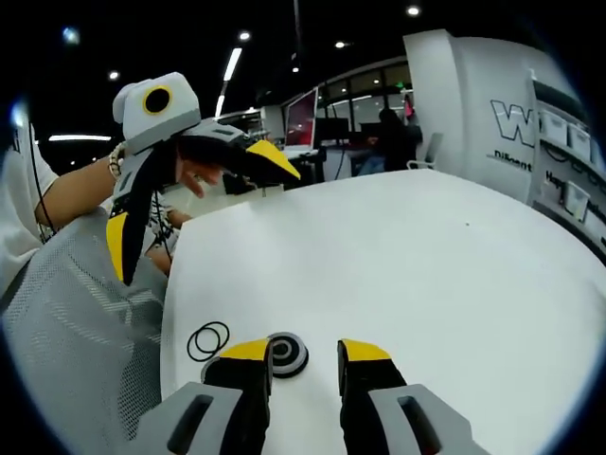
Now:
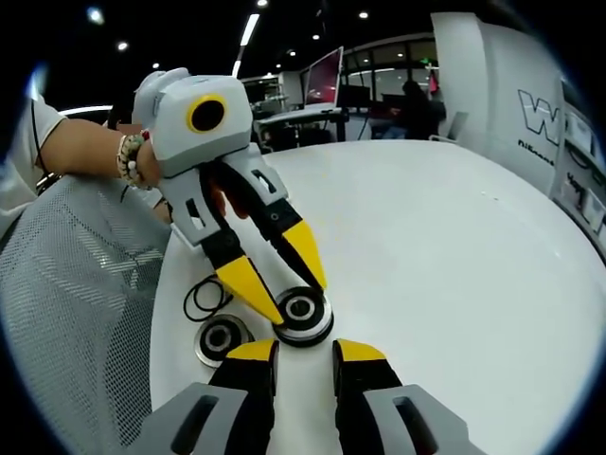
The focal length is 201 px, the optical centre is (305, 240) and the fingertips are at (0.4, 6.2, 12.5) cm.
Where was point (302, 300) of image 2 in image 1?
[282, 343]
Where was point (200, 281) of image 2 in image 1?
[199, 327]
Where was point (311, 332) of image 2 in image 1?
[291, 366]
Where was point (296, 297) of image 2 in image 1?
[278, 340]
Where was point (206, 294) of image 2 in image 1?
[206, 339]
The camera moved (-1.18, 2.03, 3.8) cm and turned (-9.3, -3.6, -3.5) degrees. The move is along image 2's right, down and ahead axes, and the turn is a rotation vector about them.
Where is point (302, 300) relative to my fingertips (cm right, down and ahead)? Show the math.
Match in image 1: (282, 343)
Lens distortion: too large to triangulate
Depth by eye ≈ 13.3 cm
Right of the camera = (x - centre x) × depth / focal length = (302 - 305) × 13.3 / 201 = -0.2 cm
Down from the camera = (y - centre y) × depth / focal length = (300 - 240) × 13.3 / 201 = 4.0 cm
Offset = (right, down, depth) - fingertips = (-0.2, 4.0, 13.3) - (0.4, 6.2, 12.5) = (-0.6, -2.2, 0.8) cm
Would the fingertips close on that exact spot? no
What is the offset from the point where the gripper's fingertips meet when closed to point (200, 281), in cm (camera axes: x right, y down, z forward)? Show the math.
Match in image 1: (199, 327)
Lens distortion: too large to triangulate
Depth by eye ≈ 17.8 cm
Right of the camera ≈ -10.5 cm
Down from the camera ≈ 4.1 cm
Offset = (right, down, depth) - fingertips = (-10.5, 4.1, 17.8) - (0.4, 6.2, 12.5) = (-10.9, -2.1, 5.3) cm
Would the fingertips close on that exact spot? no
